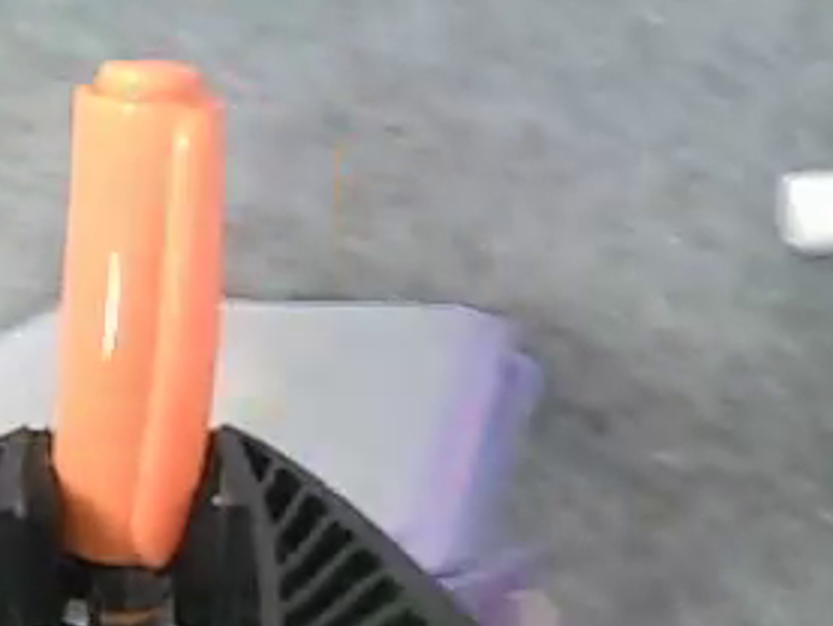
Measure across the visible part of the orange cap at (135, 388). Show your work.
True size ≈ 4.6 cm
Edge pixels: (123, 568), (157, 61)
Size in pixels = √((157 − 123)² + (568 − 61)²) = 508 px
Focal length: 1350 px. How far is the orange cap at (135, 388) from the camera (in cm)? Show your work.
Distance = focal length × true size / size in pixels = 1350 × 4.6 / 508 = 12.2 cm
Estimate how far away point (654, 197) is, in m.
0.390
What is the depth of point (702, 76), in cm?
40.3
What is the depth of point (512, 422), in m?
0.370
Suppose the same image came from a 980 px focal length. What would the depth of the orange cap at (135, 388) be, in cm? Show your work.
Distance = focal length × true size / size in pixels = 980 × 4.6 / 508 = 8.9 cm
